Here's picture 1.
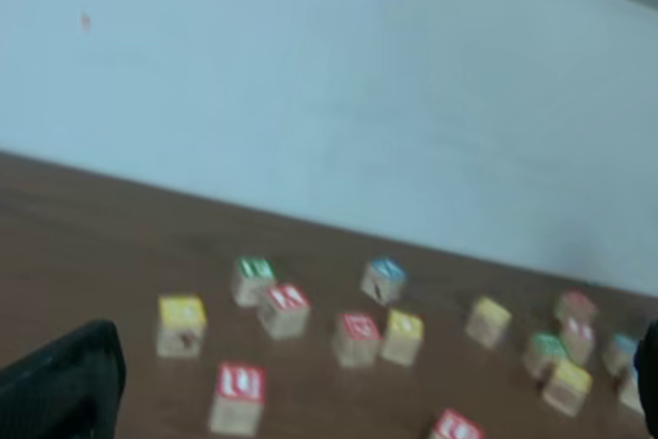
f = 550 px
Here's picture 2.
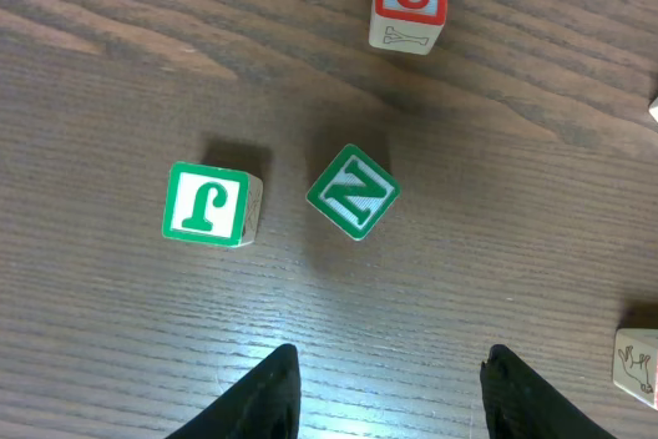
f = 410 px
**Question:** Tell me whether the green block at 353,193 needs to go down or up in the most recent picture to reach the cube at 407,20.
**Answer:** up

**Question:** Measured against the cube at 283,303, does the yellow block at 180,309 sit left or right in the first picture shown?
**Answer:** left

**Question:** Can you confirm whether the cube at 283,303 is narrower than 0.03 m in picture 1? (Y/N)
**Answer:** N

